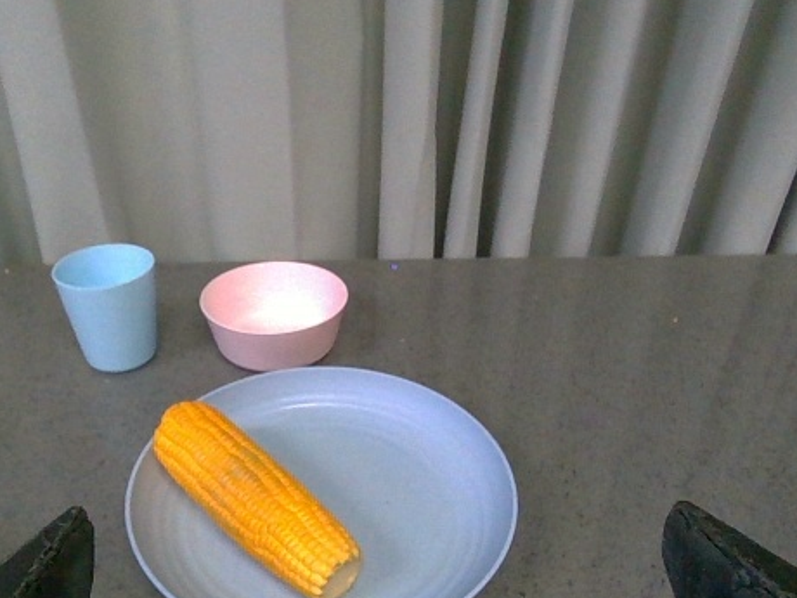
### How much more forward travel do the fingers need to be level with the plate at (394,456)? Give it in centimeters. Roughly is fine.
approximately 29 centimeters

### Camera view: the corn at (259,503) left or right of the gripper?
left

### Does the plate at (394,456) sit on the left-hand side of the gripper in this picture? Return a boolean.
false

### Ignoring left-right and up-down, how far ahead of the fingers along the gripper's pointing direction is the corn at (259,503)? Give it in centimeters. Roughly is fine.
approximately 21 centimeters

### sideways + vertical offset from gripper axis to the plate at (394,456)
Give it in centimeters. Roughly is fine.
4 centimeters to the right, then 21 centimeters down

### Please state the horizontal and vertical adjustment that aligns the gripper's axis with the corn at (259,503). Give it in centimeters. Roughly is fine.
4 centimeters to the left, then 18 centimeters down

